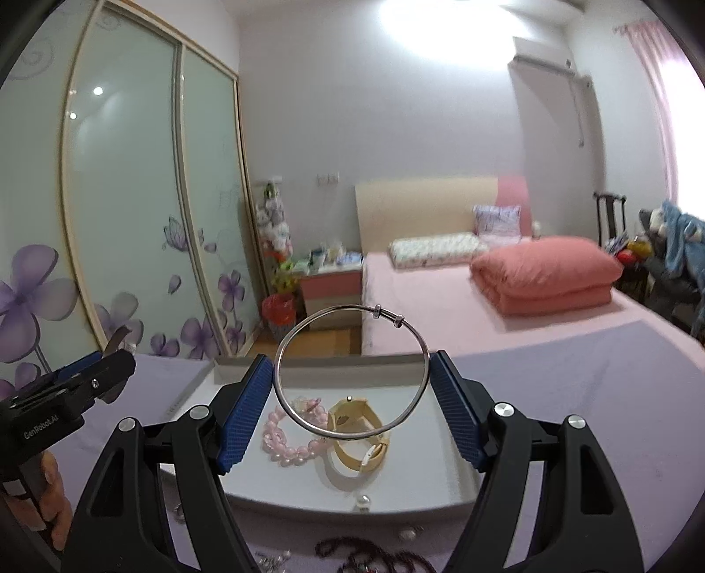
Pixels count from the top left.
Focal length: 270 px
Is the point at (362, 424) at a shallower depth than the pearl near (363, 500)? Write 1 for yes and 0 for no. 0
how far away is the point at (386, 241) from the point at (424, 463) Around 1.96 m
